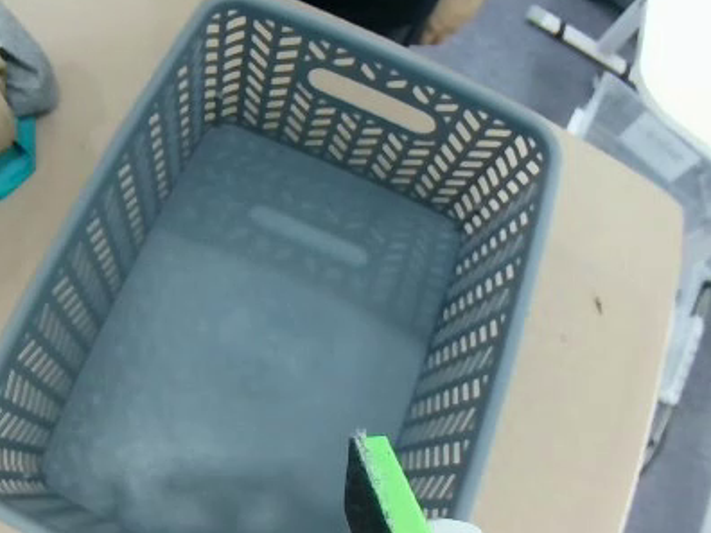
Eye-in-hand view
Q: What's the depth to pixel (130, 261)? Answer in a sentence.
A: Its depth is about 38.6 cm.
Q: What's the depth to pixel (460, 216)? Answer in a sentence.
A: Its depth is about 45.0 cm.
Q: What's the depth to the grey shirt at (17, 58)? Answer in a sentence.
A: Its depth is about 37.8 cm.
